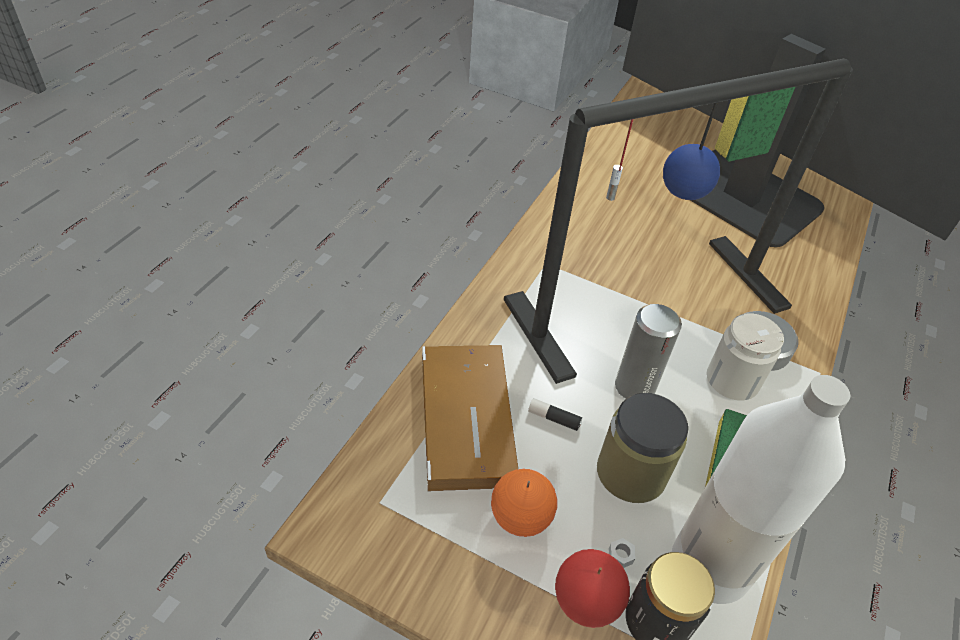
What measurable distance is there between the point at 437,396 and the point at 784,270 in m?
0.596

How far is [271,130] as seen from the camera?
280.6 cm

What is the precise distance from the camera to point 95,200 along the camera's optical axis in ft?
8.099

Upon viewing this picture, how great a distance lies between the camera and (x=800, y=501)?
619mm

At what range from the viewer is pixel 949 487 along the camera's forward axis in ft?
6.352

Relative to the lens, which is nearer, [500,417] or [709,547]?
[709,547]

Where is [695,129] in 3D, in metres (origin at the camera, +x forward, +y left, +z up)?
(1.395, -0.404, 0.357)

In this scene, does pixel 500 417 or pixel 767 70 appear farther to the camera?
pixel 767 70

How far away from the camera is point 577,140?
0.768 meters

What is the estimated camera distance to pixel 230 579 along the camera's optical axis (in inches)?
64.76

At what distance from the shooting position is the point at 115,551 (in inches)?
65.74

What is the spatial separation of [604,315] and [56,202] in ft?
7.006

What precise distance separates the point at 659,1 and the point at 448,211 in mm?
1422

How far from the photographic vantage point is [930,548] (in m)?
1.813

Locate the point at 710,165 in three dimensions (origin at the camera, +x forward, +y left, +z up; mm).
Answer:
(867, -268, 180)

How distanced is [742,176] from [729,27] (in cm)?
23.0

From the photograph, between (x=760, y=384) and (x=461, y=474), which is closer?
(x=461, y=474)
